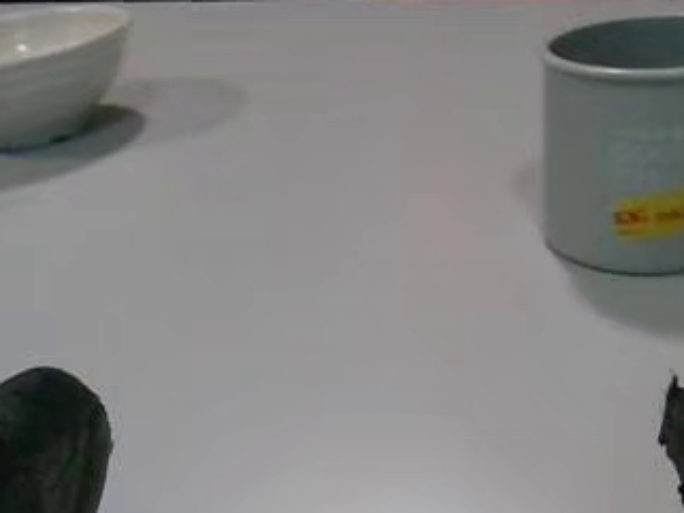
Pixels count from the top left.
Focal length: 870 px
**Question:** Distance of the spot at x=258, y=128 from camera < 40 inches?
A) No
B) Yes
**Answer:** B

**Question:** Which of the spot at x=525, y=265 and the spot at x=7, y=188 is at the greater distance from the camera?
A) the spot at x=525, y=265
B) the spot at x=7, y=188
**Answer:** B

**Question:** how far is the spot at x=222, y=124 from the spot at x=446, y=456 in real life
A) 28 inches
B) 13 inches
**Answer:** B

